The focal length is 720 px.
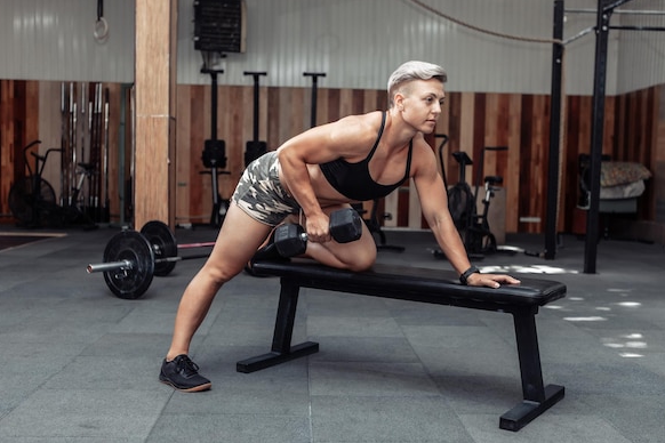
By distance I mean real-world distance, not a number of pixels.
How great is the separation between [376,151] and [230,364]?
3.30ft

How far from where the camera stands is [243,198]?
2393 millimetres

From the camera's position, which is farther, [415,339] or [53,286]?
[53,286]

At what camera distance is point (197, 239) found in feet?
24.8

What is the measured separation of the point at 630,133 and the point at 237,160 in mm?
5073

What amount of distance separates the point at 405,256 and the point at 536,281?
4236 mm

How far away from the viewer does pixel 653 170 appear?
846cm

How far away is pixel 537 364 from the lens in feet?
7.21

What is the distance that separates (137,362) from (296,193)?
3.18 ft

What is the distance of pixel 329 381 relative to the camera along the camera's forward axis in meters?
2.46

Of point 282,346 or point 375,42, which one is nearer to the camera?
point 282,346

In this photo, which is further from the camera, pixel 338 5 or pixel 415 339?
pixel 338 5

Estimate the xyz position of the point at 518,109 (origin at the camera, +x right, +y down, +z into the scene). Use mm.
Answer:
(2470, -1497, 9554)

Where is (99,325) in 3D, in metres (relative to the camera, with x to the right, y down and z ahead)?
(-1.06, 0.48, 3.28)

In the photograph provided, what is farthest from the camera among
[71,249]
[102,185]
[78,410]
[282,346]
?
[102,185]

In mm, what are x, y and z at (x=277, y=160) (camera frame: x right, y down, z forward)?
(-181, -199, 2337)

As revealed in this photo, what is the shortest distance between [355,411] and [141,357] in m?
0.99

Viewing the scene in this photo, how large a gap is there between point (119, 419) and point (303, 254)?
0.86 meters

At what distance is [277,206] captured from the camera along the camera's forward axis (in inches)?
93.4

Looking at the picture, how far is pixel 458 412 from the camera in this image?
218 centimetres

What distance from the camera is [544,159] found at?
9.55 m

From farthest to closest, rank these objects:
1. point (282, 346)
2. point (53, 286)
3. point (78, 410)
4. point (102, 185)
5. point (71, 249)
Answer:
point (102, 185), point (71, 249), point (53, 286), point (282, 346), point (78, 410)

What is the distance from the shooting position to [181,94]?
9.33 meters
